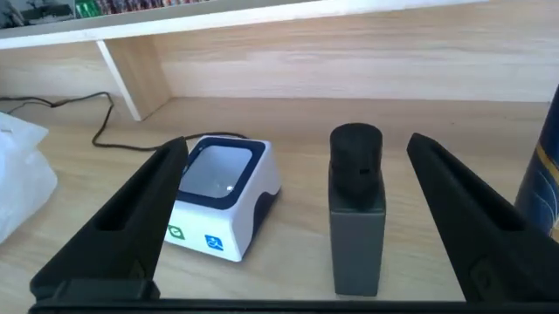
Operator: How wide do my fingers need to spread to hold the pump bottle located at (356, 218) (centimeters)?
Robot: around 3.1 cm
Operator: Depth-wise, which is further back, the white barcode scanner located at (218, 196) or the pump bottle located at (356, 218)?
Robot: the white barcode scanner
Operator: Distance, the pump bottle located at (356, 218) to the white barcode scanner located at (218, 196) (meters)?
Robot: around 0.144 m
